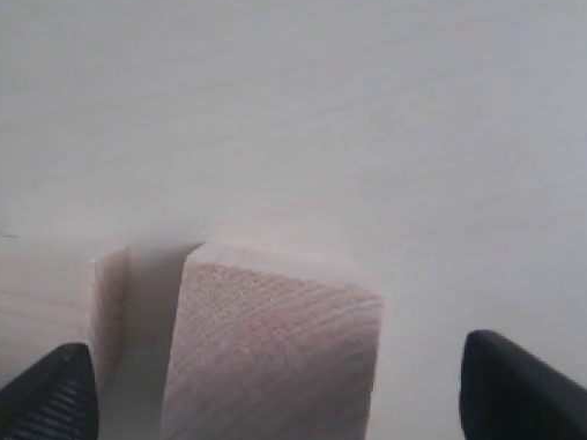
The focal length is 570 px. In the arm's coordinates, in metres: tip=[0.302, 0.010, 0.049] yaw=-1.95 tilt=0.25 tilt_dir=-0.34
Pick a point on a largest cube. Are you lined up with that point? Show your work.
Largest cube: at (272, 370)
Going straight down, the gripper lands at: (274, 354)
Error right in the picture ≈ -0.001 m
Error up in the picture ≈ -0.004 m
Picture right, in the arm's axes = (cos(yaw), sin(yaw)) = (cos(-1.95), sin(-1.95)) = (-0.370, -0.929)
Picture up, in the arm's axes = (-sin(yaw), cos(yaw)) = (0.929, -0.370)
Move = error right · picture right + error up · picture up = -0.001 · (-0.370, -0.929) + (-0.004) · (0.929, -0.370) = (-0.003, 0.002) m
Target = tip + move = (0.302, 0.010) + (-0.003, 0.002) = (0.299, 0.012) m
Distance to move = √((-0.003)² + 0.002²) = 0.004 m
Lined up (within 0.02 m)? 0.004 < 0.02, so yes
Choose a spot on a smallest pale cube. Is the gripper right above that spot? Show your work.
Smallest pale cube: at (17, 298)
Going straight down, the gripper lands at: (274, 354)
Error right in the picture ≈ -0.066 m
Error up in the picture ≈ 0.009 m
Picture right, in the arm's axes = (cos(yaw), sin(yaw)) = (cos(-1.95), sin(-1.95)) = (-0.370, -0.929)
Picture up, in the arm's axes = (-sin(yaw), cos(yaw)) = (0.929, -0.370)
Move = error right · picture right + error up · picture up = -0.066 · (-0.370, -0.929) + 0.009 · (0.929, -0.370) = (0.033, 0.058) m
Target = tip + move = (0.302, 0.010) + (0.033, 0.058) = (0.335, 0.068) m
Distance to move = √(0.033² + 0.058²) = 0.067 m
Lined up (within 0.02 m)? 0.067 ≥ 0.02, so no
